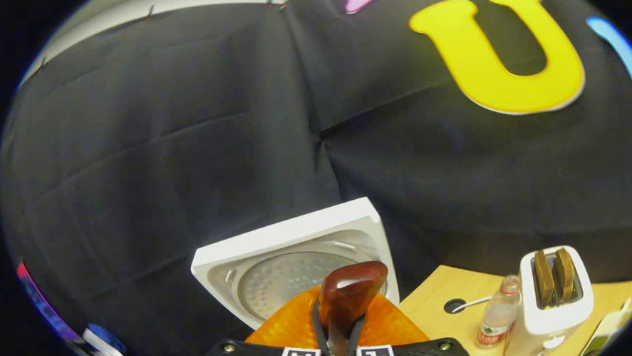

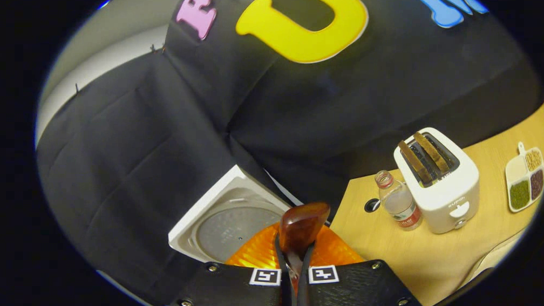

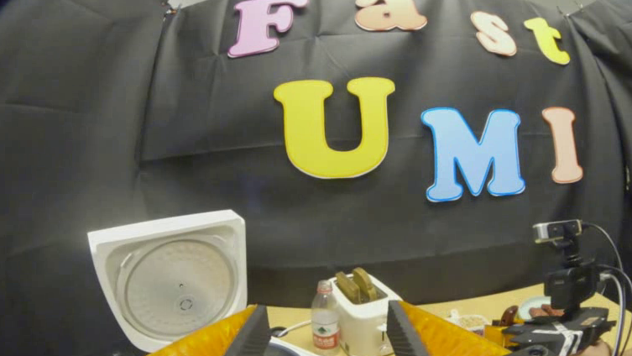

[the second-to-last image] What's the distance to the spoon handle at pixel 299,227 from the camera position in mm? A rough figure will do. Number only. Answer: 83
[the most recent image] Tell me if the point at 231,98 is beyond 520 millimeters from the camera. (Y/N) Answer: Y
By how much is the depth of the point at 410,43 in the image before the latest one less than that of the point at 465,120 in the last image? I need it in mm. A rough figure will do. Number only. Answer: 538
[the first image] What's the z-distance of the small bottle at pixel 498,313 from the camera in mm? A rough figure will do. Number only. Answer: 182
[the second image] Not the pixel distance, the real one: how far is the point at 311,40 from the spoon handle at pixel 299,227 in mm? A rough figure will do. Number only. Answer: 445
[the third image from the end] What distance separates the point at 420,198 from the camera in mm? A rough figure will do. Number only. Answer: 508
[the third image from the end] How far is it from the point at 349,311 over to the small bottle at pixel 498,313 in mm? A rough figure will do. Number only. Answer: 294
